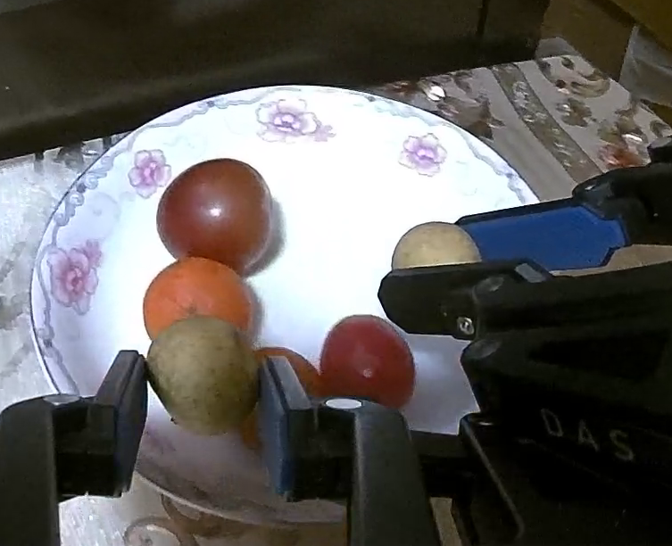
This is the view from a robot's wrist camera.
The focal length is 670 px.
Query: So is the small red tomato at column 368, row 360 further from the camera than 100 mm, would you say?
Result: yes
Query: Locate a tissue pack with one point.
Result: No tissue pack in view, so I can't say.
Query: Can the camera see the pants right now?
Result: no
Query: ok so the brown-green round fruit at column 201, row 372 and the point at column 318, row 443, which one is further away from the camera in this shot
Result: the brown-green round fruit at column 201, row 372
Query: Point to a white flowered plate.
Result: column 377, row 150
